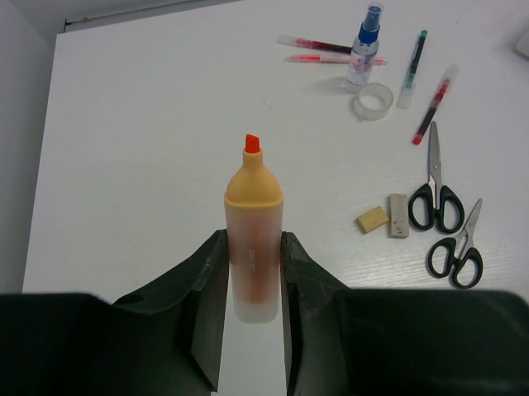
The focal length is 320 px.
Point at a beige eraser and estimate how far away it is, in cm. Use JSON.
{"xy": [375, 218], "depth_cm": 38.9}
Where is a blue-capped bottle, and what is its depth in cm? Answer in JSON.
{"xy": [364, 51], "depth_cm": 39.1}
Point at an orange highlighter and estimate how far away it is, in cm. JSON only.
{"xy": [254, 194], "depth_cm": 12.6}
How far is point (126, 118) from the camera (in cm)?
48.8
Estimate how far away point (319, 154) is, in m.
0.44
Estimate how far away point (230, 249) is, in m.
0.14
